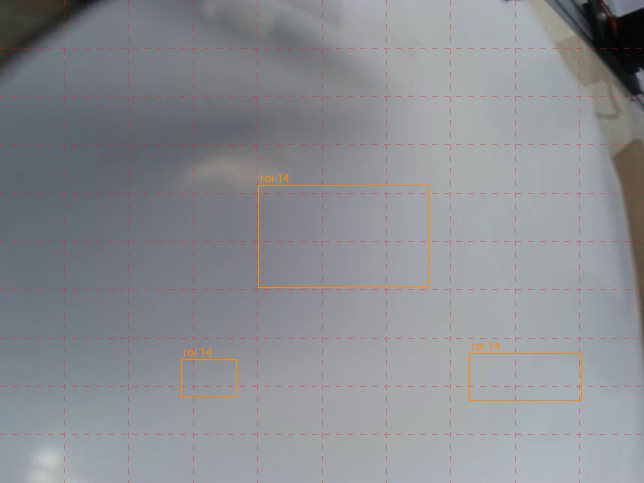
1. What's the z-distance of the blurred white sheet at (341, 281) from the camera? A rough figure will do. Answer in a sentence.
The blurred white sheet at (341, 281) appears at a camera distance of 5 in.
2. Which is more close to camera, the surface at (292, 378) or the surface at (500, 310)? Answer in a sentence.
Checking the surface at (292, 378) against the surface at (500, 310), the one with less depth is the surface at (292, 378).
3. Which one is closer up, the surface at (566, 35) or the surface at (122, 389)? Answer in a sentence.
Of the surface at (566, 35) and the surface at (122, 389), nearest the camera position is the surface at (122, 389).
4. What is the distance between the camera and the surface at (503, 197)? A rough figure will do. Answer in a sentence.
From where the picture was taken, the surface at (503, 197) is about 8 in away.
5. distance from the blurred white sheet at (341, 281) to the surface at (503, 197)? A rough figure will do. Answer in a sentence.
The distance separating the blurred white sheet at (341, 281) and the surface at (503, 197) is roughly 4 in.
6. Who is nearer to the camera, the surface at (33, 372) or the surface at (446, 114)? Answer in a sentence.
For the surface at (33, 372) versus the surface at (446, 114), closer to the camera is the surface at (33, 372).
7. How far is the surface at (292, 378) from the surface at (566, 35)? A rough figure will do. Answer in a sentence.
The Euclidean distance from the surface at (292, 378) to the surface at (566, 35) measures 15 in.
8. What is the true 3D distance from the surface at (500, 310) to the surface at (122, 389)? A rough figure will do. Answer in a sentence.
From the surface at (500, 310) to the surface at (122, 389) it is 5 in.
